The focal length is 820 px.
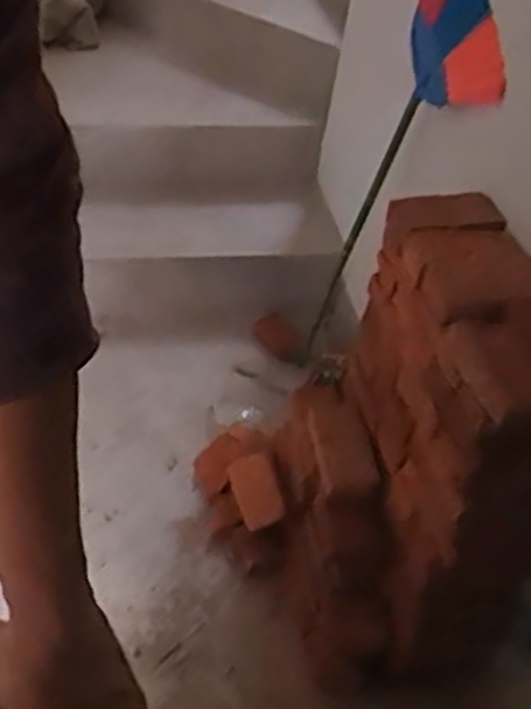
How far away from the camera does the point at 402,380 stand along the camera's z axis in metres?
1.32

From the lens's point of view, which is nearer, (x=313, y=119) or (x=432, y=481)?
(x=432, y=481)

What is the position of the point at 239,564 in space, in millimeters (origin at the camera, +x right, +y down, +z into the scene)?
(-50, 377, 1556)

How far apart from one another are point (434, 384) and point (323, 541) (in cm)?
41.7

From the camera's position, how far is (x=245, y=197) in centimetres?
229.6

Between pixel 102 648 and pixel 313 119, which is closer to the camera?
pixel 102 648

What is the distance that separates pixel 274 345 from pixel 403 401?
73.8 centimetres

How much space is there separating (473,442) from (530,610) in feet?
1.47

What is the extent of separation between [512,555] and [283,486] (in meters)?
0.49

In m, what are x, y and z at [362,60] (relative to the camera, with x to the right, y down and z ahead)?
(0.201, -0.610, 1.660)

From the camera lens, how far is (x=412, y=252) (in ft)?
4.26

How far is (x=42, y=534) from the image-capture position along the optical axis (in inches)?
14.82

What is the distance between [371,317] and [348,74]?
624 mm

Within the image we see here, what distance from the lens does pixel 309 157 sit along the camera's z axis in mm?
2054

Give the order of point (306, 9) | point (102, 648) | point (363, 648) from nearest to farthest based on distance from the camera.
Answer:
point (102, 648)
point (363, 648)
point (306, 9)

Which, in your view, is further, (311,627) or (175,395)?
(175,395)

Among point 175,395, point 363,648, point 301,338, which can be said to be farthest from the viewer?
point 301,338

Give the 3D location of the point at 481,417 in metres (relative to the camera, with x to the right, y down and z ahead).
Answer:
(0.267, 0.075, 1.065)

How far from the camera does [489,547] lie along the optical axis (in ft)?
3.87

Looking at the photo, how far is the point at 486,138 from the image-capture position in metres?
1.36

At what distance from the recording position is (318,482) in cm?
146.5

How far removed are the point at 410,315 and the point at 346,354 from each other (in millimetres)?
660

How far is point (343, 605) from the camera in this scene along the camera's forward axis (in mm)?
1437
